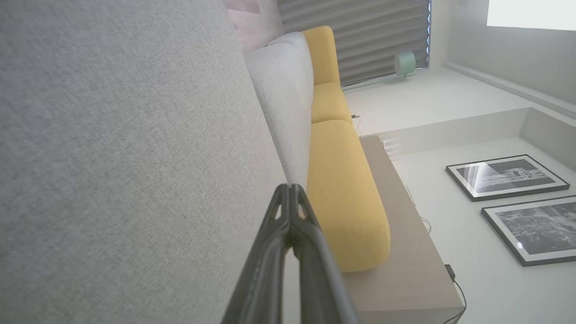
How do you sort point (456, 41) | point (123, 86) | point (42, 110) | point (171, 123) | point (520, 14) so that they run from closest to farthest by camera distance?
point (42, 110), point (123, 86), point (171, 123), point (520, 14), point (456, 41)

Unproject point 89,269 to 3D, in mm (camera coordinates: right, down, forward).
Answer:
(-117, 58, 124)

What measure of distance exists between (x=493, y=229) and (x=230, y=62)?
1.71m

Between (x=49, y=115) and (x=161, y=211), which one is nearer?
(x=49, y=115)

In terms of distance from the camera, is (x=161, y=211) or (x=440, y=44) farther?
(x=440, y=44)

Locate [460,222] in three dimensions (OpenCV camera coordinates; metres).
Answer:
(1.098, 0.324, 1.371)

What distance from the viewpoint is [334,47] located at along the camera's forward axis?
2.71m

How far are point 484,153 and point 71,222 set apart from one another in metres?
2.52

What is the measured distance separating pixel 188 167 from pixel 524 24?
308.3 cm

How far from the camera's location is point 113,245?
0.14 metres

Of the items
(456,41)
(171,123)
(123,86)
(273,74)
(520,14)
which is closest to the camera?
(123,86)

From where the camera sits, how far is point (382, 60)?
11.514ft

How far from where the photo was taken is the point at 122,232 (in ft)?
0.47

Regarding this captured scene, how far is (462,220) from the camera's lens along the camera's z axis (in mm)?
1377

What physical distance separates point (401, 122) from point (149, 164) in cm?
234.0

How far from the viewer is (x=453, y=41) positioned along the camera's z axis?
3.08 m

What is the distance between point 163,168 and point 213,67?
166 mm

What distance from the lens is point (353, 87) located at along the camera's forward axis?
3.52 metres

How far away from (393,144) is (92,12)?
225.7cm

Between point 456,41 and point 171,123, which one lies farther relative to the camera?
point 456,41

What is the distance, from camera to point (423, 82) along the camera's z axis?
9.600 ft

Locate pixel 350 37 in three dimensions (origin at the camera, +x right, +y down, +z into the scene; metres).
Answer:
(0.973, -2.096, 3.369)

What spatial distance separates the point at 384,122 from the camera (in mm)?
2194
